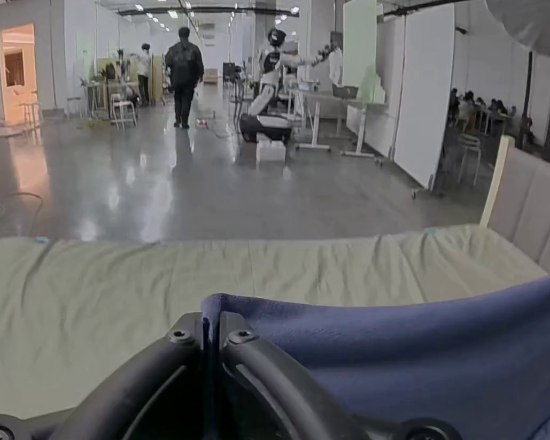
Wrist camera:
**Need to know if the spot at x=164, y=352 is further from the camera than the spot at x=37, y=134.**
No.

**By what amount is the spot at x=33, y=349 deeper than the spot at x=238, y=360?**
Around 37.9 cm.

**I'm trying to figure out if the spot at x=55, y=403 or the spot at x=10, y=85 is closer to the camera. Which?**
The spot at x=55, y=403.

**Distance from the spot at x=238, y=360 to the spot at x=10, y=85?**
Around 793.8 cm.

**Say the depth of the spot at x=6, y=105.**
Around 447.3 cm.

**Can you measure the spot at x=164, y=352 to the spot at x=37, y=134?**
Around 576.1 cm.

